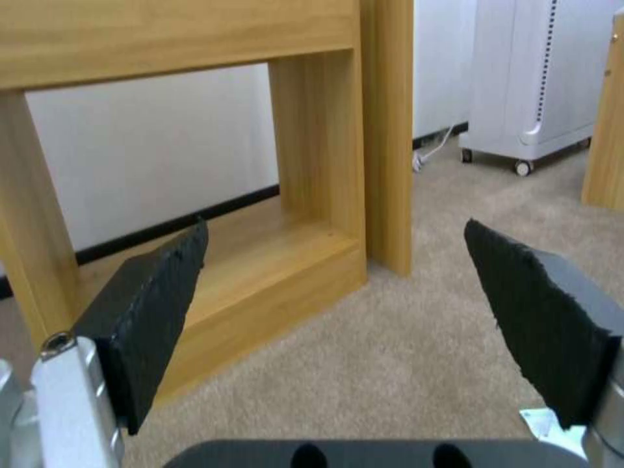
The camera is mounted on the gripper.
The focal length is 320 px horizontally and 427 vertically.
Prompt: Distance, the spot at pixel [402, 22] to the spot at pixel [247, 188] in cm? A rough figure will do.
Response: about 76 cm

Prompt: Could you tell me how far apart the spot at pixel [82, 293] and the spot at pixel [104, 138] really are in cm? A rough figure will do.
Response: about 43 cm

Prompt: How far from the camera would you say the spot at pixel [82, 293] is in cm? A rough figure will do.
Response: about 66 cm

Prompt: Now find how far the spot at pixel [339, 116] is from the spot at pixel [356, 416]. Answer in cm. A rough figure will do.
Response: about 44 cm

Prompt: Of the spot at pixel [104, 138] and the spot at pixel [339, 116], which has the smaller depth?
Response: the spot at pixel [339, 116]

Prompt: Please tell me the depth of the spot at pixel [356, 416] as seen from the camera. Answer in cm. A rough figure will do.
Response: about 48 cm

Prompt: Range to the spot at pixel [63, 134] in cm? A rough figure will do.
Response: about 88 cm

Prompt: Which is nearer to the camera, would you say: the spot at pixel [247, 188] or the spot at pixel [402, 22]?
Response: the spot at pixel [402, 22]

